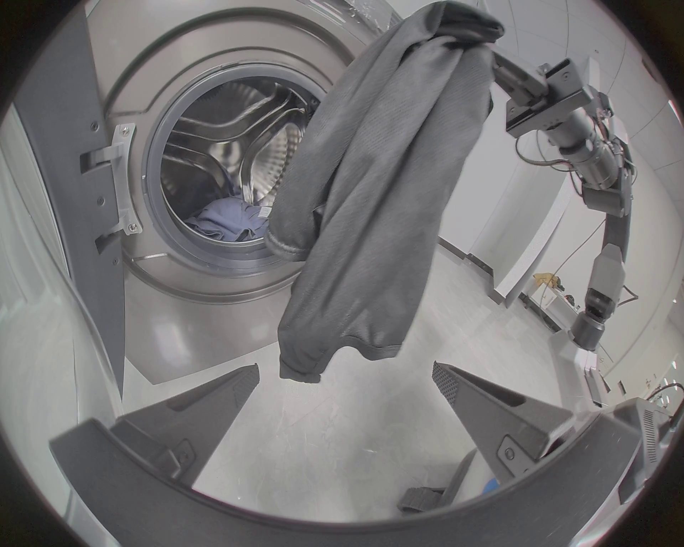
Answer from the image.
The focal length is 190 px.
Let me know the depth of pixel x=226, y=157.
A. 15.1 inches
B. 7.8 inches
A
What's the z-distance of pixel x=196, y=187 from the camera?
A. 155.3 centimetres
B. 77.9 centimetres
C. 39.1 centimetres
C
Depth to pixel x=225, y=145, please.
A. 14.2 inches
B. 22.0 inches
A
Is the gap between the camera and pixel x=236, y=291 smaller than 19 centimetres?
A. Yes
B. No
B
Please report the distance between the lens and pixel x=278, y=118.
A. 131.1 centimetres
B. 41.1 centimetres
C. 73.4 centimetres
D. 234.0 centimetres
B
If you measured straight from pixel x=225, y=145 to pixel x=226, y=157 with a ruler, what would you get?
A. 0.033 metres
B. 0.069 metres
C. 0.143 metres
A
